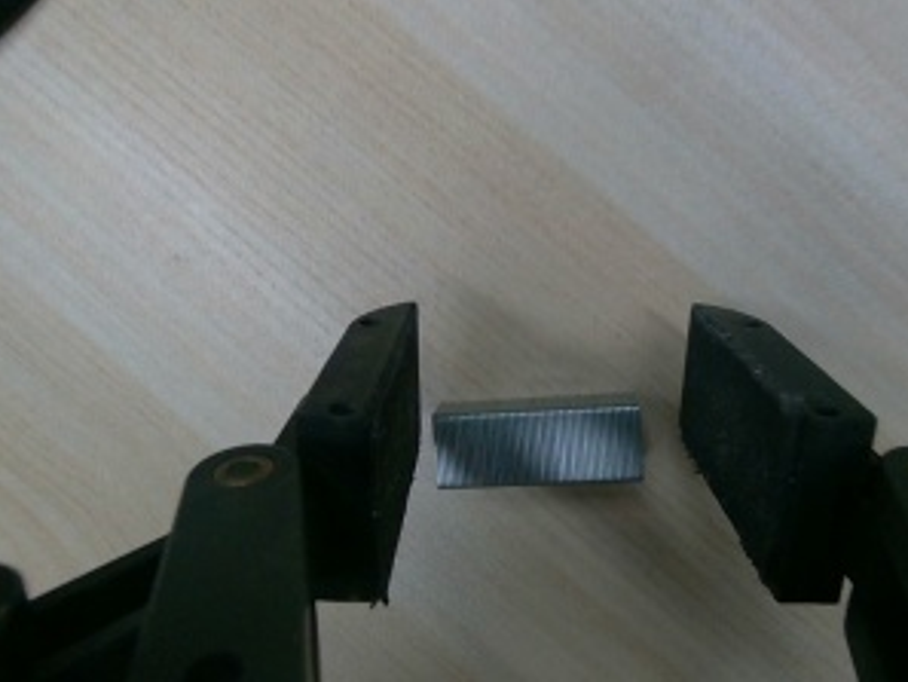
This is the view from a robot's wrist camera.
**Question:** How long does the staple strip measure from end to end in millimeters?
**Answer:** about 33 mm

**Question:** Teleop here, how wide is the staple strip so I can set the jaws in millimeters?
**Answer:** about 14 mm

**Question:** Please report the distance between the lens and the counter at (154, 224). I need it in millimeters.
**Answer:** about 122 mm

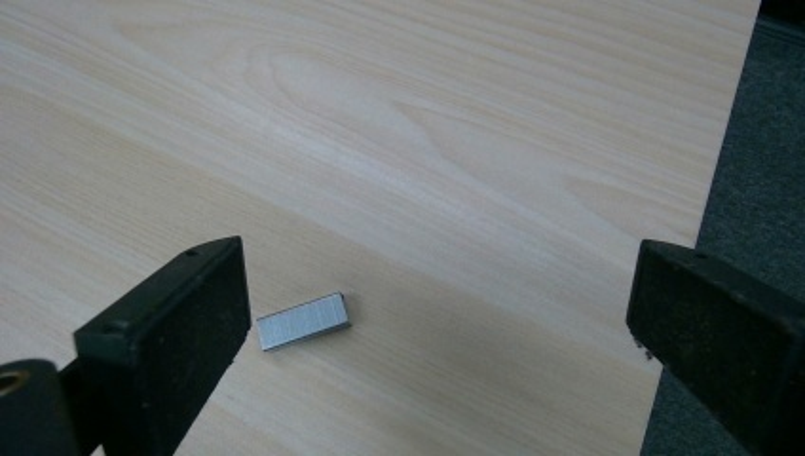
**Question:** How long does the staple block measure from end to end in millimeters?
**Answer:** about 34 mm

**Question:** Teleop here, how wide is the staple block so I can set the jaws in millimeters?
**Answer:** about 12 mm

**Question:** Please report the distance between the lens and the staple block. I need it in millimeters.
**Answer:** about 155 mm

